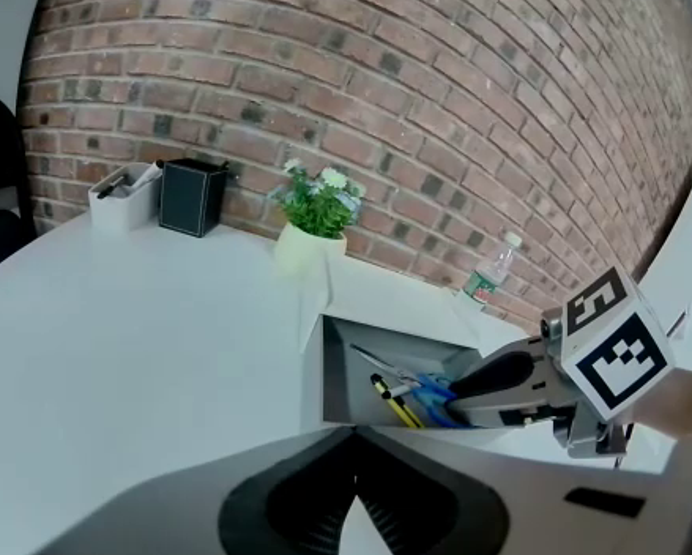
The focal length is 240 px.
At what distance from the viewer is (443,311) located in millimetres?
344

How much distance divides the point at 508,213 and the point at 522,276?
23.2cm

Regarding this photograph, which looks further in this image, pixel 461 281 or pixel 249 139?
pixel 461 281

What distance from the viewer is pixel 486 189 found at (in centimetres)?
49.8

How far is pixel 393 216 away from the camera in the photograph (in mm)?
516

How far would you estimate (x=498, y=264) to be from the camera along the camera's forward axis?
46.5 centimetres

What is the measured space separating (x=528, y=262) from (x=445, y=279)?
284 mm

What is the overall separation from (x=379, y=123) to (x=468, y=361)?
44.3cm

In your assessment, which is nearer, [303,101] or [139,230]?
[139,230]

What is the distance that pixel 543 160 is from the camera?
0.463m

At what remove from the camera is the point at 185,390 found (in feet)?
0.564

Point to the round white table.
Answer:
[76, 355]

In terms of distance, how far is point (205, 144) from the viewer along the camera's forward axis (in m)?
0.396

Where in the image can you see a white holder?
[123,194]

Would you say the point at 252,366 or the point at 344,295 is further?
the point at 344,295

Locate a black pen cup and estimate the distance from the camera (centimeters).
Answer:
(193, 194), 35.3 centimeters

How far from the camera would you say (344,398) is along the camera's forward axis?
0.738ft

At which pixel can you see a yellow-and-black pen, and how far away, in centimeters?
[391, 399], 23.7 centimeters

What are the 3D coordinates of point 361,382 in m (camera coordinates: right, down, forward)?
(0.018, 0.119, 0.253)

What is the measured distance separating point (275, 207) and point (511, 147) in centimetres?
53.9

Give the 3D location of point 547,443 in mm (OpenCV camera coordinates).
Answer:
(348, 273, 271)

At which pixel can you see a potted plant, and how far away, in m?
[317,205], 0.375 m
